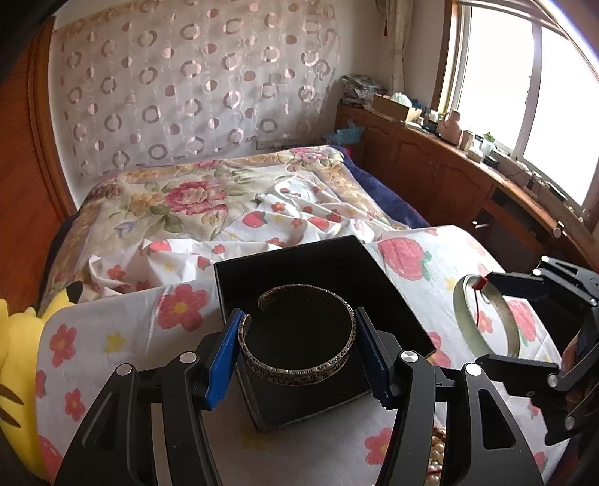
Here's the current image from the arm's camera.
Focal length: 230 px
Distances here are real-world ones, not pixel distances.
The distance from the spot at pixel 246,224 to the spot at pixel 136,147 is 146 cm.
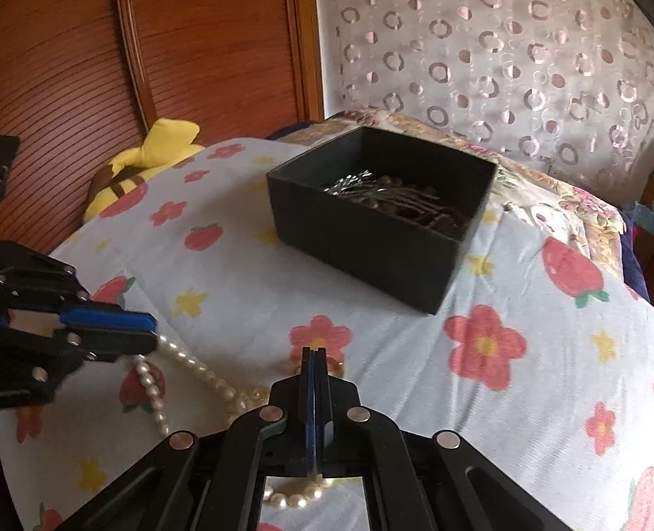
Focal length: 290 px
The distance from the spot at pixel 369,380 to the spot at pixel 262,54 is 118 cm.
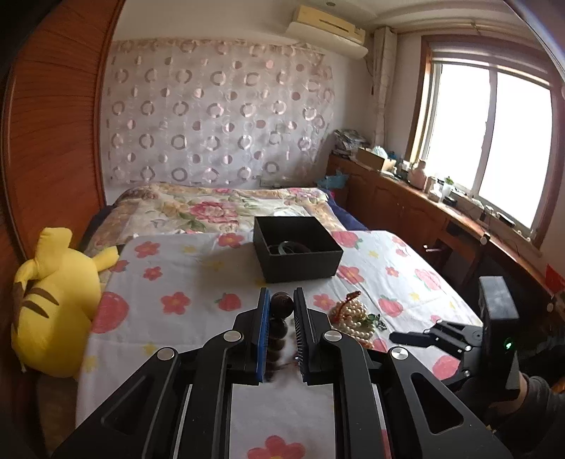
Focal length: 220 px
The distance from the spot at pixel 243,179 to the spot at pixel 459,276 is 213 cm.
